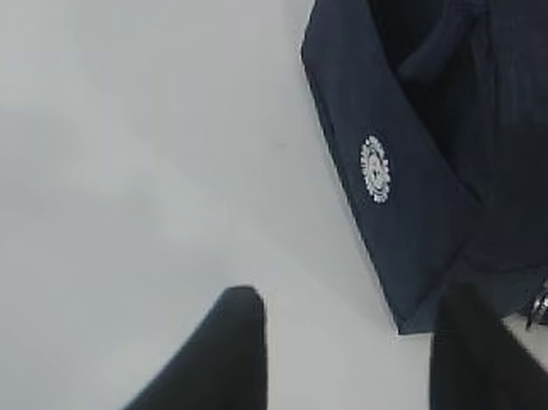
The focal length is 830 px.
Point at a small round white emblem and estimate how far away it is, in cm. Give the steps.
Location: (373, 157)
Edge pixels: (367, 137), (383, 201)
Size in the image = √((383 − 367)² + (201 − 137)²) = 66 px
Physical size ≈ 3.2 cm
Depth = focal length × physical size / size in the image = 830 × 3.2 / 66 = 40.2 cm
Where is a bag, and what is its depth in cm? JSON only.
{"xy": [521, 67], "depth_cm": 29.2}
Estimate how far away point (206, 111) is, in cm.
46.7
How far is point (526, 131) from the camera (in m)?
0.293
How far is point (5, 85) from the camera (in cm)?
44.9
